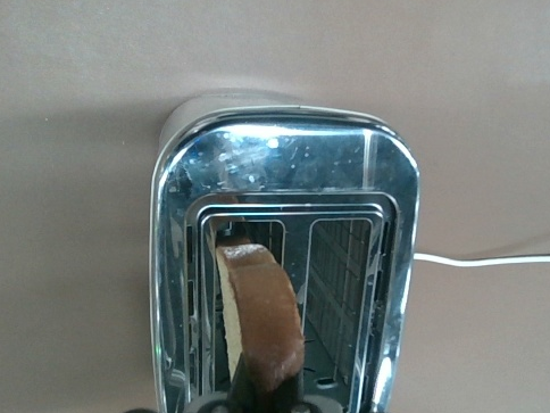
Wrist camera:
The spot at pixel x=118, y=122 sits 378 millimetres from the camera.
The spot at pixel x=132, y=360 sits 439 millimetres from the camera.
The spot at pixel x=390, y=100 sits 425 millimetres from the camera.
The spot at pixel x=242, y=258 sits 170 millimetres from the camera.
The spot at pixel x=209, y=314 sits 244 millimetres from the camera.
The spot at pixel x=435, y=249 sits 484 millimetres from the camera.
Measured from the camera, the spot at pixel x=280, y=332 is 138 millimetres away.
